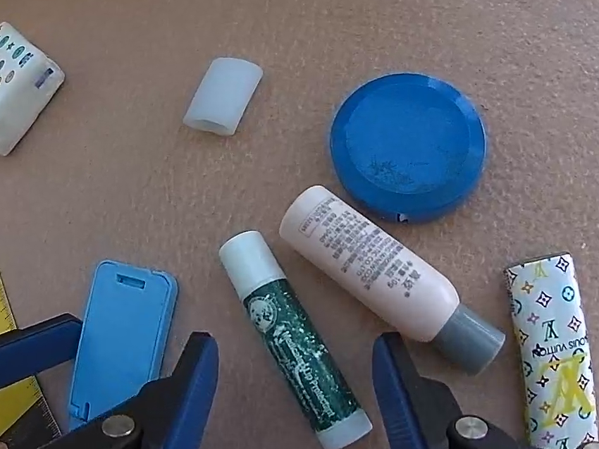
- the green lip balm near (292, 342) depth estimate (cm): 11.9
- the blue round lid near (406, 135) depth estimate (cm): 12.9
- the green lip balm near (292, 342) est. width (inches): 0.6
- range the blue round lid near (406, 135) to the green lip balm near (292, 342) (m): 0.071
